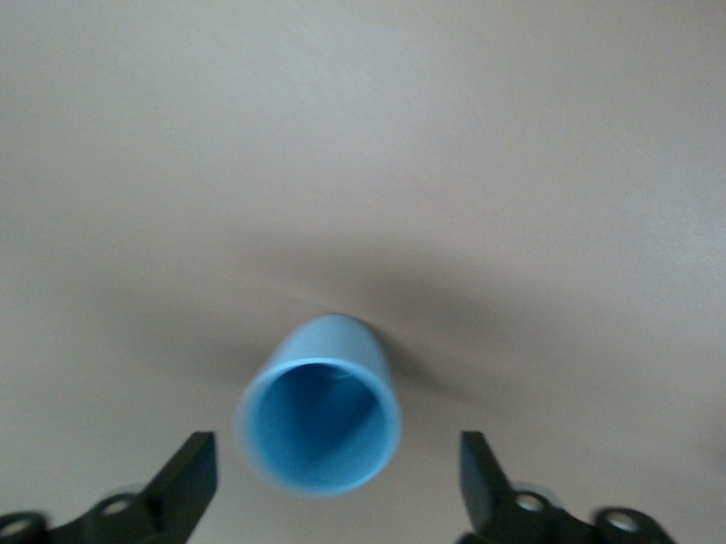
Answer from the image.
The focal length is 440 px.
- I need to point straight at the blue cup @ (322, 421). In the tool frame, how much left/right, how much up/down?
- left by 1.8 cm and down by 4.1 cm
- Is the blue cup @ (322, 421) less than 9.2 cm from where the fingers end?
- no
